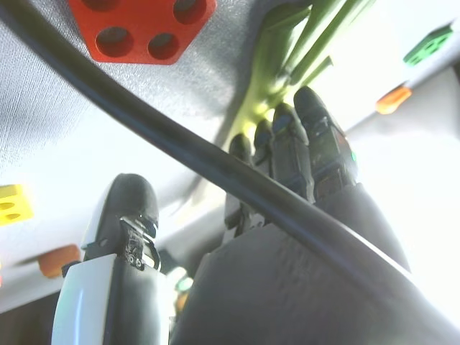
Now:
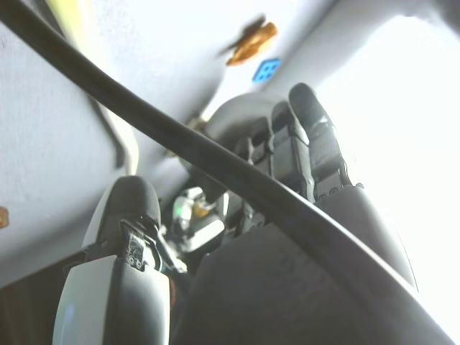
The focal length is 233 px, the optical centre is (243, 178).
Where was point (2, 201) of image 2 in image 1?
[79, 243]
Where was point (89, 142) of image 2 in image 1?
[172, 201]
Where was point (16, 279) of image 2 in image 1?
[18, 305]
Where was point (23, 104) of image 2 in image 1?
[160, 180]
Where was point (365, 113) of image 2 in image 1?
[387, 202]
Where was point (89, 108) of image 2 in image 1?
[193, 180]
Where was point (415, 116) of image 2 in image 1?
[429, 214]
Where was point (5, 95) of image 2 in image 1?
[156, 176]
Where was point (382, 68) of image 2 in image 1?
[406, 171]
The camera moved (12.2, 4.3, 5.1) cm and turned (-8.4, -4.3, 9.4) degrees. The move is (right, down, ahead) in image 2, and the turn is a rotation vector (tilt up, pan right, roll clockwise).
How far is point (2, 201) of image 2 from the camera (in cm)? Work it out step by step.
Match in image 1: (79, 243)
Lens distortion: too large to triangulate
Depth by eye ≈ 28.8 cm
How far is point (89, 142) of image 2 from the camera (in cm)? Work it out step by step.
Match in image 1: (172, 201)
Lens distortion: small
With the camera's turn undone = (172, 201) rotated by (8.4, 4.3, -9.4) degrees = (193, 176)
Disparity in x = 193 - 89 = 104 px
Pixels from centre = 193 - 243 = -50 px
Depth = (focal length * move right - pixels from centre * move ahead) / disparity = (233 * 12.2 - (-50) * 5.1) / 104 = (2842.6 - (-255)) / 104 = 3097.6 / 104 = 29.8 cm
